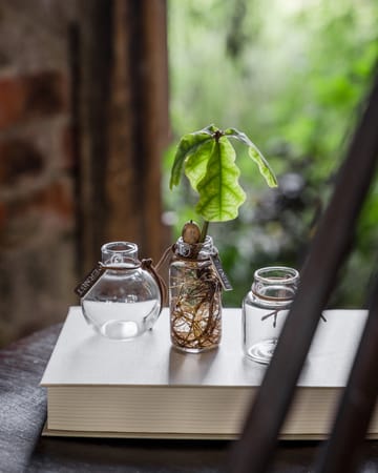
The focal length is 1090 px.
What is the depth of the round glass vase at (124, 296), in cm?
91.2
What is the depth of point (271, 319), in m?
0.885
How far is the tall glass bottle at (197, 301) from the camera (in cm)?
89.4
